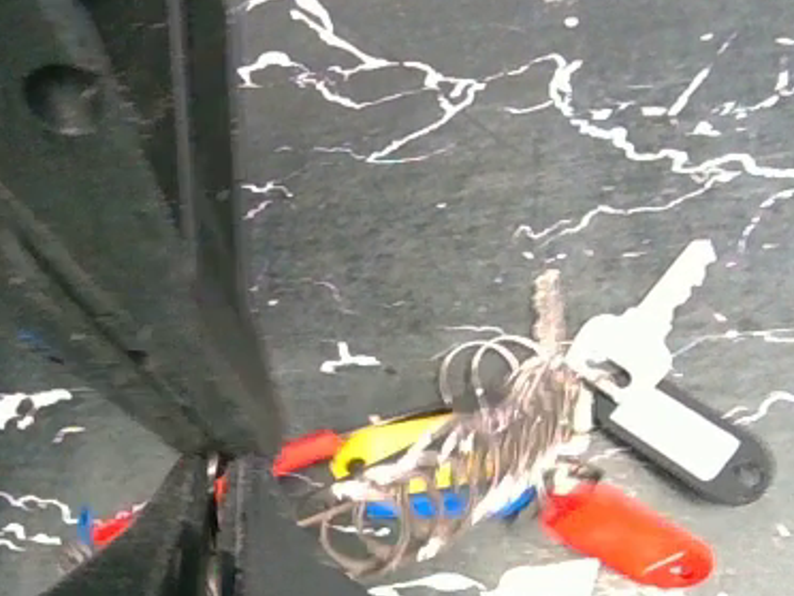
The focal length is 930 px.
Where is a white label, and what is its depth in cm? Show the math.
Location: (652, 415)
Edges: (623, 397), (726, 463)
Apparent size = sqrt((726 - 623)^2 + (463 - 397)^2) = 122 px
Real size ≈ 3.2 cm
Depth = focal length * real size / apparent size = 930 * 3.2 / 122 = 24.4 cm
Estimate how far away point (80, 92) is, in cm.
9.7
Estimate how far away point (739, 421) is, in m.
0.250
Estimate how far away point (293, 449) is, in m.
0.270
